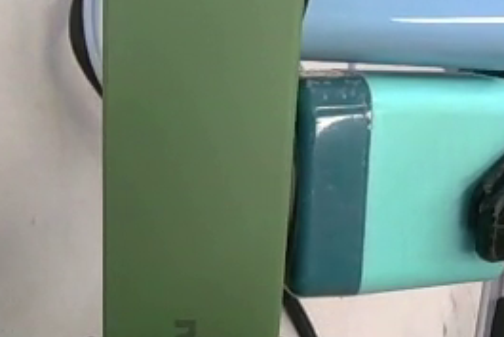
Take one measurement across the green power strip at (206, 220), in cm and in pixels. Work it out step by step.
Actual size ≈ 2.6 cm
Opposite edges: (106, 219), (286, 221)
Apparent size = √((286 - 106)² + (221 - 219)²) = 180 px
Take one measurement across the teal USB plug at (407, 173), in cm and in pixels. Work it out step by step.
Actual size ≈ 3.9 cm
Opposite edges: (407, 75), (407, 288)
Apparent size = 288 - 75 = 213 px
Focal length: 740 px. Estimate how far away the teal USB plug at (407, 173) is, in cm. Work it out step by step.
Distance from the camera = focal length × actual size / apparent size = 740 × 3.9 / 213 = 13.5 cm
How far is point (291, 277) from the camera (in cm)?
13.7
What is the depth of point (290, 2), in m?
0.102
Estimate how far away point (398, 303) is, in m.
0.404
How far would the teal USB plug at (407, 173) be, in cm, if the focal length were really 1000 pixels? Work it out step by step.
Distance from the camera = focal length × actual size / apparent size = 1000 × 3.9 / 213 = 18.3 cm
